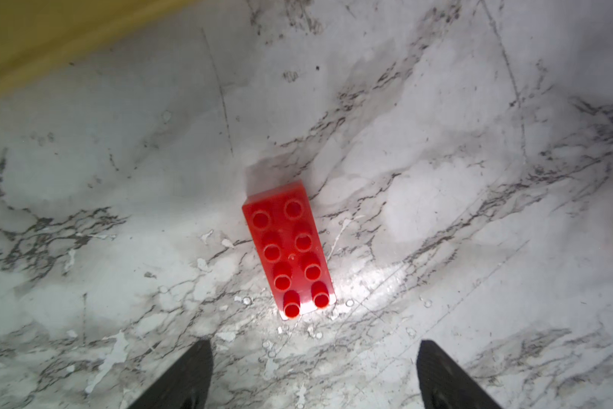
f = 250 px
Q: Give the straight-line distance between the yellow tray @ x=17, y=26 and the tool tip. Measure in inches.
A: 6.6in.
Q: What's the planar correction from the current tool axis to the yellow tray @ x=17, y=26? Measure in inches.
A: Left 4.6in and up 4.1in.
